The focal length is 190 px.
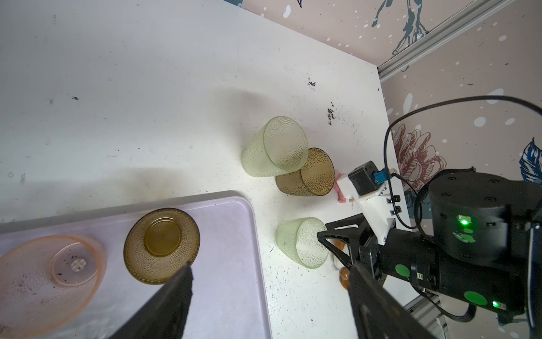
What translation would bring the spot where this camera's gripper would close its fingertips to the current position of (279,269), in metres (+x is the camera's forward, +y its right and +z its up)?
(0.261, 0.018, -0.131)

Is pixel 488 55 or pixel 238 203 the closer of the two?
pixel 238 203

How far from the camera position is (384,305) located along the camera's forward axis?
69mm

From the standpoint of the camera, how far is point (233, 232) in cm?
32.5

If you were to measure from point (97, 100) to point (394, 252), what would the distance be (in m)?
0.442

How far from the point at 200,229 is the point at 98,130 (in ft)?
0.637

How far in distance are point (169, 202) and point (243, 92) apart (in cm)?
24.0

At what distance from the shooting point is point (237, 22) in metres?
0.423

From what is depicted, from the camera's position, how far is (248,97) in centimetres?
39.7

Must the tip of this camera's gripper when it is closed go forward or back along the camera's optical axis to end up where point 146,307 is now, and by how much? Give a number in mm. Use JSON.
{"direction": "back", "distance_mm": 26}

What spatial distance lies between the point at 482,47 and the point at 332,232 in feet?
2.102

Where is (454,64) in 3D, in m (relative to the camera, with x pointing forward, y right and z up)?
(0.552, 0.537, 0.272)

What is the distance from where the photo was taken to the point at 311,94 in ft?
1.617

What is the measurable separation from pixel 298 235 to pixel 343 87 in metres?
0.453

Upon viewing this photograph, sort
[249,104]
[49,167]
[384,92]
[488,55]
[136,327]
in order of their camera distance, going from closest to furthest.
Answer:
[136,327], [49,167], [249,104], [488,55], [384,92]

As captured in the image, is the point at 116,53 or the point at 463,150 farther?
the point at 463,150

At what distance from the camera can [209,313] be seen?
0.284 metres

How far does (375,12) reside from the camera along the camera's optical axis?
1.678 ft

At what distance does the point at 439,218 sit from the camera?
7.09 inches

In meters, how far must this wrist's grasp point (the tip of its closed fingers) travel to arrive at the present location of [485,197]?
0.194

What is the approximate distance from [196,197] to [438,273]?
1.061 ft

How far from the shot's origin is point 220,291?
29.7 cm

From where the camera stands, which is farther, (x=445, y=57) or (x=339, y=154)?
(x=445, y=57)

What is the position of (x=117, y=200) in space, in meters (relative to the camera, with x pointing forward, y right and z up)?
(0.260, -0.209, -0.045)

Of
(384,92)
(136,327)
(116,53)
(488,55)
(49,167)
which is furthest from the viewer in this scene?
(384,92)

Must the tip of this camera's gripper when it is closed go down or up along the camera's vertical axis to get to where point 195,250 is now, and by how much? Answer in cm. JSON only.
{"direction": "down", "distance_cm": 4.2}

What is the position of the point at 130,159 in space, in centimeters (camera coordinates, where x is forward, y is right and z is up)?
(27.7, -20.2, 0.7)
